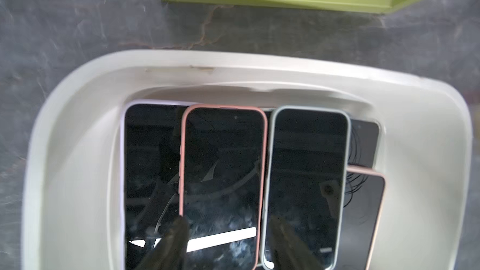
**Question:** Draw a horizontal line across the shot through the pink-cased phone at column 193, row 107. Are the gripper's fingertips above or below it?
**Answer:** The gripper's fingertips appear below the pink-cased phone at column 193, row 107 in the shot.

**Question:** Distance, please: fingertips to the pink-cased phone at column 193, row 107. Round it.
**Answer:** The gap from the gripper tips to the pink-cased phone at column 193, row 107 is around 9 centimetres.

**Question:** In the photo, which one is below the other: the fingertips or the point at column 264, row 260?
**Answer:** The point at column 264, row 260 appears below the fingertips in the photo.

